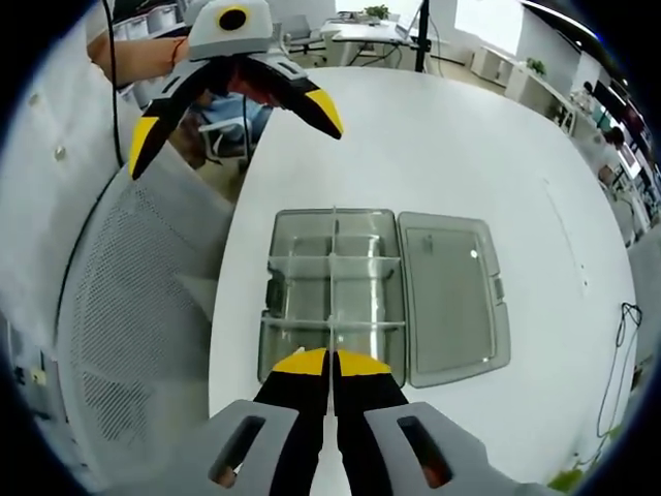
**Which of point x=384, y=394 and point x=432, y=312 is the camera farther from?**
point x=432, y=312

**For my depth test, please say which of point x=510, y=272 and point x=466, y=357 is the farther object.**
point x=510, y=272

**what is distance of point x=217, y=215 to the camera
[cm] Digits only.**
25.8

**Estimate the camera's range to point x=508, y=287. [cm] Digits only.**
20.4

**the depth at point x=485, y=264? [cm] Digits only.**
19.3

